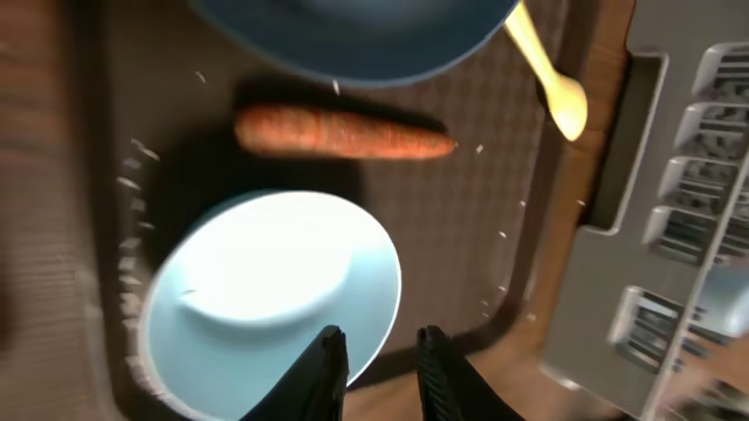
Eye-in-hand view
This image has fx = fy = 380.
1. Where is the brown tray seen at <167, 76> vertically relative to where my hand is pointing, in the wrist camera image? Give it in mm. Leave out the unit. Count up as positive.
52
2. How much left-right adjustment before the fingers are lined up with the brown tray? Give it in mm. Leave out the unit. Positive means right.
-91
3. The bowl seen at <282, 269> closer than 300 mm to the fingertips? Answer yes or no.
yes
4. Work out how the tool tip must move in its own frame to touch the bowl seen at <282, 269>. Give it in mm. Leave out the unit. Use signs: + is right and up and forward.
[-53, -53, 108]
